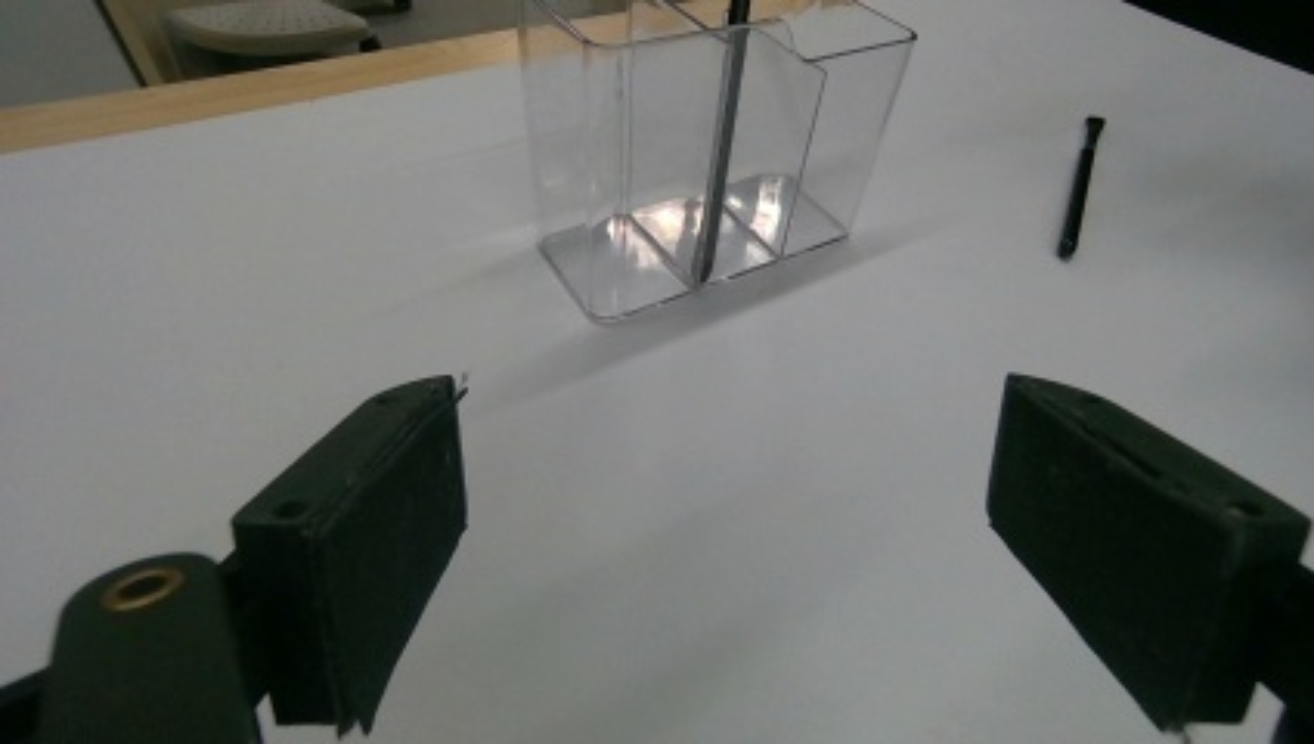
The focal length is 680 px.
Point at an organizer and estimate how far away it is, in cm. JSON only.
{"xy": [708, 122], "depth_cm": 20.7}
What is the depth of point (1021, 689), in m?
0.17
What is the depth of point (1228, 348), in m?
0.26
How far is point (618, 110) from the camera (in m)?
0.19
